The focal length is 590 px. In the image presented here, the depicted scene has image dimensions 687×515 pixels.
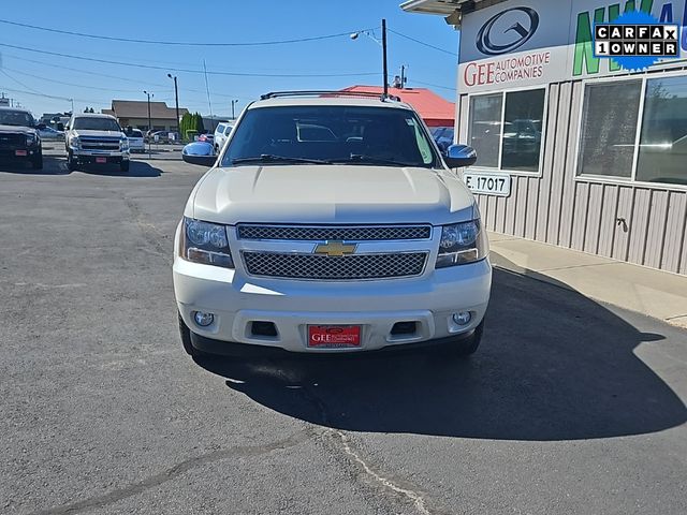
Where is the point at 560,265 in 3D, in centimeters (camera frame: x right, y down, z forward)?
(285, 11, 773)

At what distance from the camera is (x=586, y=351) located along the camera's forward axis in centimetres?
470

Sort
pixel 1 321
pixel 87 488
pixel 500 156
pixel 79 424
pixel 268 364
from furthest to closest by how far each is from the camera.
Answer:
pixel 500 156
pixel 1 321
pixel 268 364
pixel 79 424
pixel 87 488

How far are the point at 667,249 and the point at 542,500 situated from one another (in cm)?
572

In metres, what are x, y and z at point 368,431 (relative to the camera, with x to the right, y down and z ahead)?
(0.14, 0.99, 3.33)

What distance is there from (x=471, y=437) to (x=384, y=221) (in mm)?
1311

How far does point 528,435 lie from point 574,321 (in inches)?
96.6

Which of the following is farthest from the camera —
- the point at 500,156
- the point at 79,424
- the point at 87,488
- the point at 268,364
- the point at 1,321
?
the point at 500,156

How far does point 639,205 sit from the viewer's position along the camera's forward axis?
7.67 metres

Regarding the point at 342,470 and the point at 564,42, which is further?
the point at 564,42

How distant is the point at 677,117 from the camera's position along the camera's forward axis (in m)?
7.24

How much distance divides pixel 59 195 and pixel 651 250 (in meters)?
12.5

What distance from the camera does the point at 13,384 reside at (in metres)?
3.81

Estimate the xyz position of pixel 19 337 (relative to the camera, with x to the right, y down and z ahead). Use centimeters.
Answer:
(-255, 63, 465)

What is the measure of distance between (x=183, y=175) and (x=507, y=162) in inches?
588

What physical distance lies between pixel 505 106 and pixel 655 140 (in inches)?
112

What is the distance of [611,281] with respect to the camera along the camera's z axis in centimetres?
692

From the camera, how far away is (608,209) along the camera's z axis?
8125mm

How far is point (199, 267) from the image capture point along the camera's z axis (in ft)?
11.4

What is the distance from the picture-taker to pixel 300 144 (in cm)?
488

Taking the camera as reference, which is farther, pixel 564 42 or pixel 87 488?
pixel 564 42

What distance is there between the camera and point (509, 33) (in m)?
9.64

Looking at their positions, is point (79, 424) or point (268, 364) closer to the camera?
point (79, 424)
